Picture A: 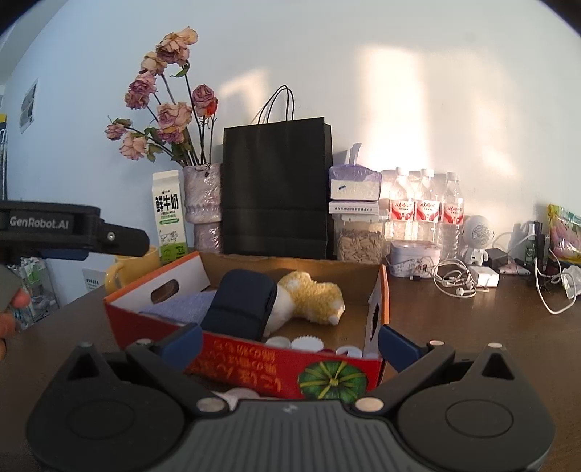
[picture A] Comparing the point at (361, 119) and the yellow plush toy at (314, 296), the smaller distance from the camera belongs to the yellow plush toy at (314, 296).
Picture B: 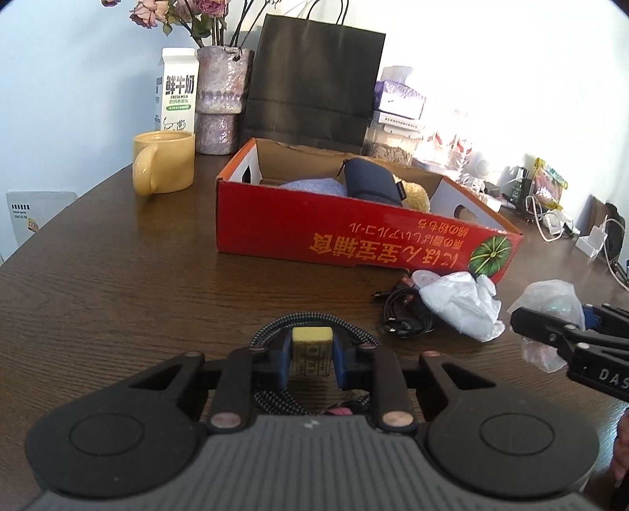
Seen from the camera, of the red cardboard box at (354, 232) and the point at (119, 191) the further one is the point at (119, 191).
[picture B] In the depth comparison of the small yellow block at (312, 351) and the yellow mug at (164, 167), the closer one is the small yellow block.
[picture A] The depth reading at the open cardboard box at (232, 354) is 23 cm.
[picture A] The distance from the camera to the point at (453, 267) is 52 cm.
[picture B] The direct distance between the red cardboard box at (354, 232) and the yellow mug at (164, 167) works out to 27 cm.
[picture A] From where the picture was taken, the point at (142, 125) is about 75 cm away.
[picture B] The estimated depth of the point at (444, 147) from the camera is 66 cm.
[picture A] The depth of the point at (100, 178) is 89 cm.
